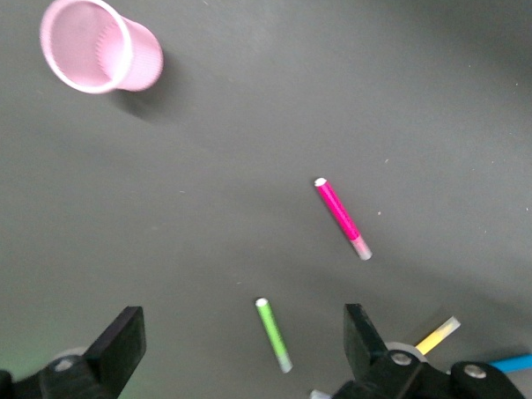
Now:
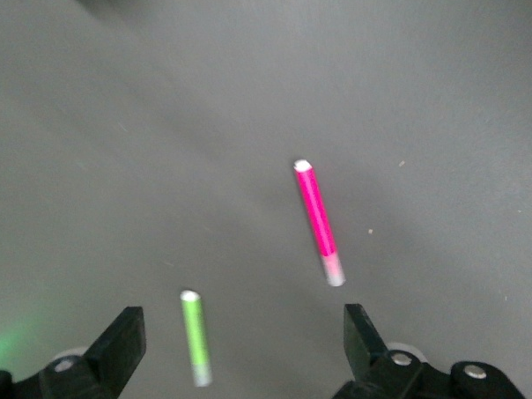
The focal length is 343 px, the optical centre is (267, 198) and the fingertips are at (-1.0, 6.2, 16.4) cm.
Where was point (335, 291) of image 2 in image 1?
[367, 266]
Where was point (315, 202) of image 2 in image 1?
[337, 204]
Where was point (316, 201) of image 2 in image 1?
[337, 204]
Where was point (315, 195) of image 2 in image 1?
[335, 200]
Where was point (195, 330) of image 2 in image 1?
[271, 327]
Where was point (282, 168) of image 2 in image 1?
[305, 187]
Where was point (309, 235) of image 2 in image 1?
[338, 231]
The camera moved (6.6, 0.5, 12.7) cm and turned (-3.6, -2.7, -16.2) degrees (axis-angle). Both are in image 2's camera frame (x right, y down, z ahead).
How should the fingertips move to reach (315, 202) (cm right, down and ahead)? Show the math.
Same point in image 1: (337, 204)
Lens distortion: small
With the camera's turn undone = (337, 204) rotated by (3.6, 2.7, 16.2) degrees = (352, 204)
Disparity in x = 352 − 315 = 37 px
Pixels from centre = 352 − 267 = 85 px
Depth = (focal length × move right − pixels from centre × move ahead) / disparity = (343 × 6.6 − 85 × 12.7) / 37 = (2263.8 − 1079.5) / 37 = 1184.3 / 37 = 32.0 cm
Right of the camera = (x − centre x) × depth / focal length = (315 − 267) × 32.0 / 343 = 4.5 cm
Down from the camera = (y − centre y) × depth / focal length = (202 − 198) × 32.0 / 343 = 0.4 cm
Offset = (right, down, depth) − fingertips = (4.5, 0.4, 32.0) − (-1.0, 6.2, 16.4) = (5.5, -5.8, 15.6) cm
Between the fingers? no
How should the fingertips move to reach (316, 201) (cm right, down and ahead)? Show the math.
Same point in image 1: (337, 204)
Lens distortion: small
With the camera's turn undone = (337, 204) rotated by (3.6, 2.7, 16.2) degrees = (352, 204)
Disparity in x = 352 − 316 = 36 px
Pixels from centre = 352 − 267 = 85 px
Depth = (focal length × move right − pixels from centre × move ahead) / disparity = (343 × 6.6 − 85 × 12.7) / 36 = (2263.8 − 1079.5) / 36 = 1184.3 / 36 = 32.9 cm
Right of the camera = (x − centre x) × depth / focal length = (316 − 267) × 32.9 / 343 = 4.7 cm
Down from the camera = (y − centre y) × depth / focal length = (201 − 198) × 32.9 / 343 = 0.3 cm
Offset = (right, down, depth) − fingertips = (4.7, 0.3, 32.9) − (-1.0, 6.2, 16.4) = (5.7, -5.9, 16.5) cm
Between the fingers? no
